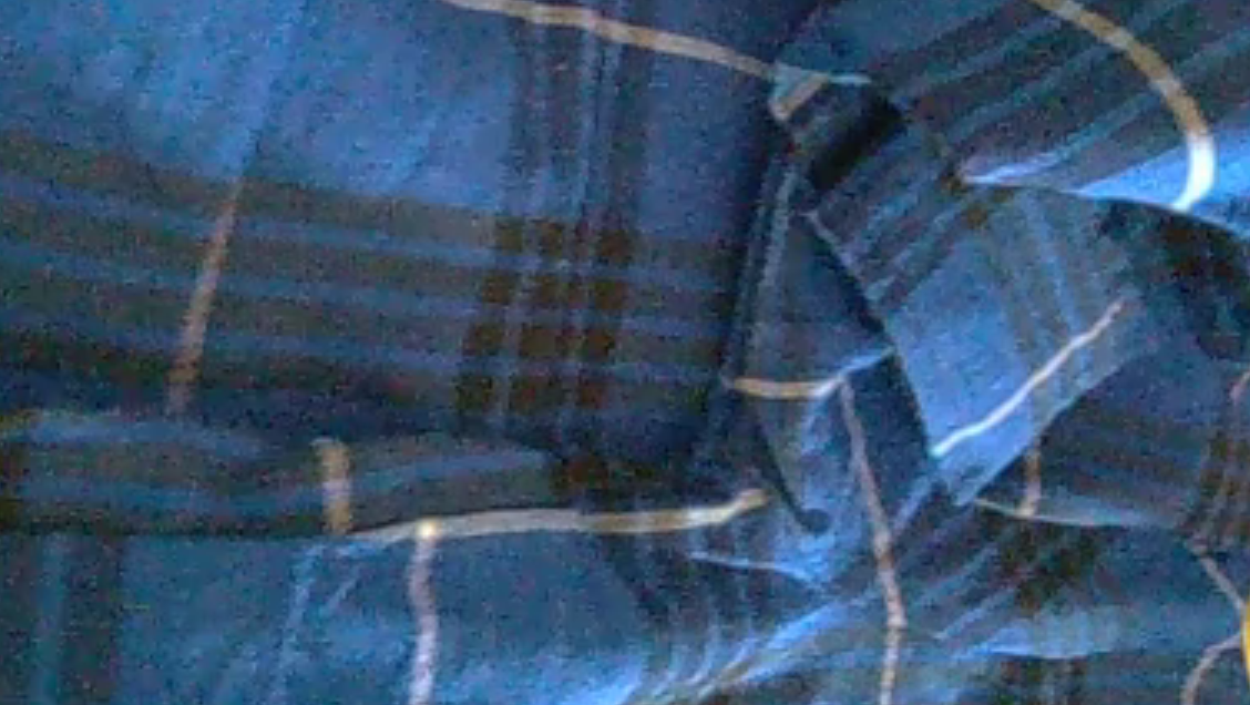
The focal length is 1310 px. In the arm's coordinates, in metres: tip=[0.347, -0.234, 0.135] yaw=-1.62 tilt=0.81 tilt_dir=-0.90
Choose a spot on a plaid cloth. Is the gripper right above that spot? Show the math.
Plaid cloth: at (576, 61)
Where the gripper would land: (102, 363)
Error right in the image: about 0.081 m
Error up in the image: about 0.046 m
Image right, in the arm's axes = (cos(yaw), sin(yaw)) = (cos(-1.62), sin(-1.62)) = (-0.049, -0.999)
Image up, in the arm's axes = (-sin(yaw), cos(yaw)) = (0.999, -0.049)
Move = error right * image right + error up * image up = 0.081 * (-0.049, -0.999) + 0.046 * (0.999, -0.049) = (0.042, -0.083) m
Goal = tip + move = (0.347, -0.234) + (0.042, -0.083) = (0.389, -0.317) m
Length of the move = sqrt(0.042^2 + (-0.083)^2) = 0.093 m
Lined up (within 0.02 m)? 0.093 >= 0.02, so no
